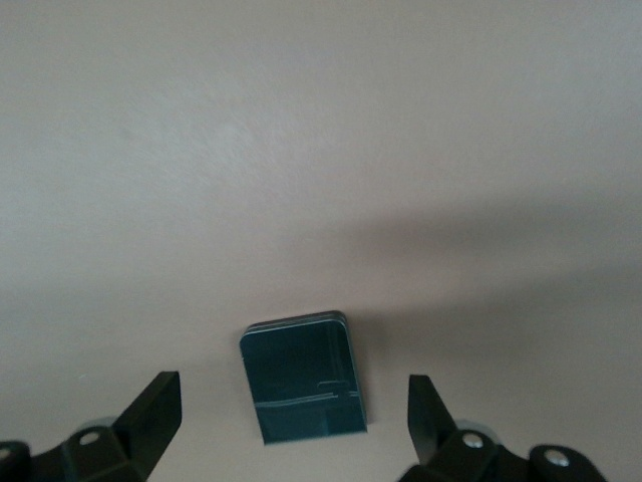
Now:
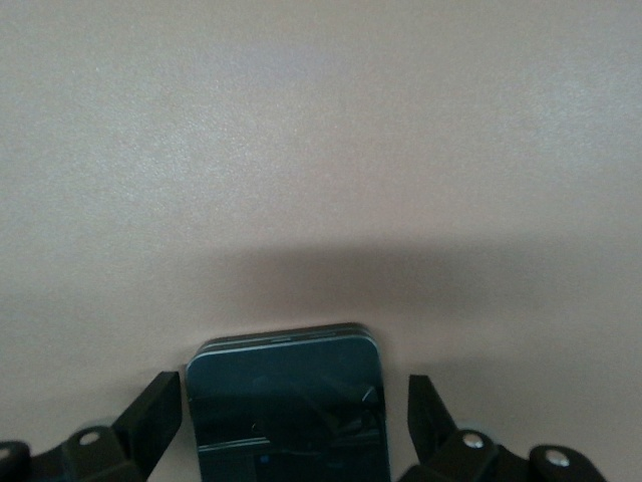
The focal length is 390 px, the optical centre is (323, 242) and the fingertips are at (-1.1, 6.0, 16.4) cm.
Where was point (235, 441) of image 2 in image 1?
[282, 401]
